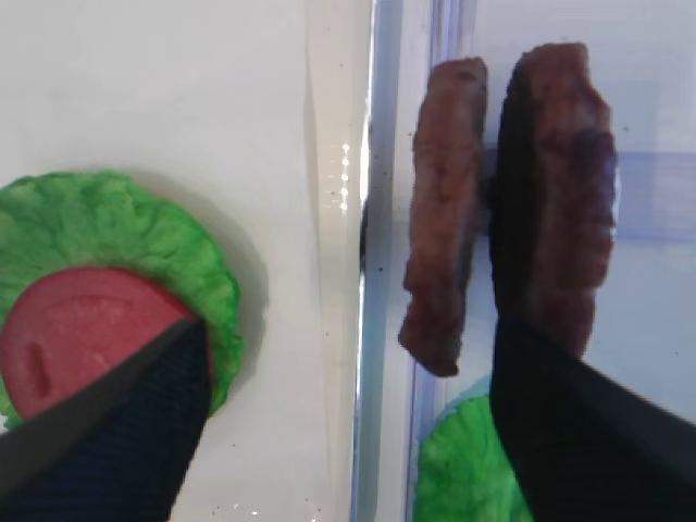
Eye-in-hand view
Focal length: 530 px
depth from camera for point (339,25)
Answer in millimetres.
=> 202
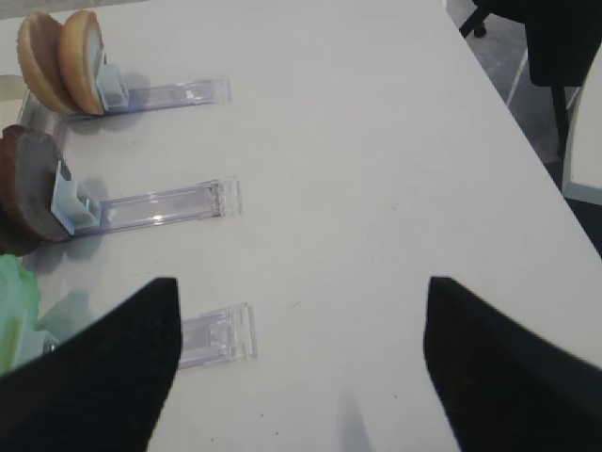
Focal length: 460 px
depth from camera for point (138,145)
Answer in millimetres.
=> 448
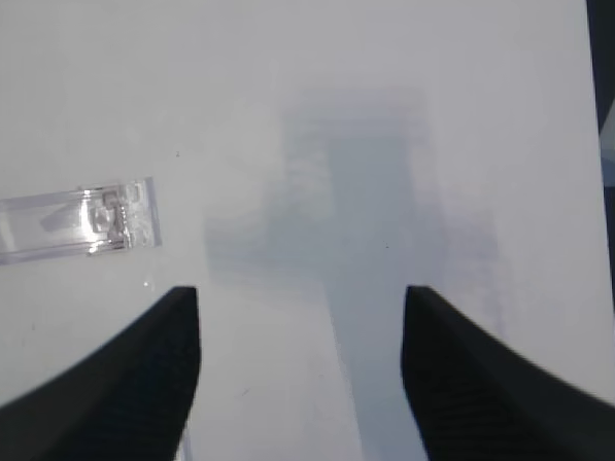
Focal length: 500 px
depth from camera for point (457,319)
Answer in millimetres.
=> 101
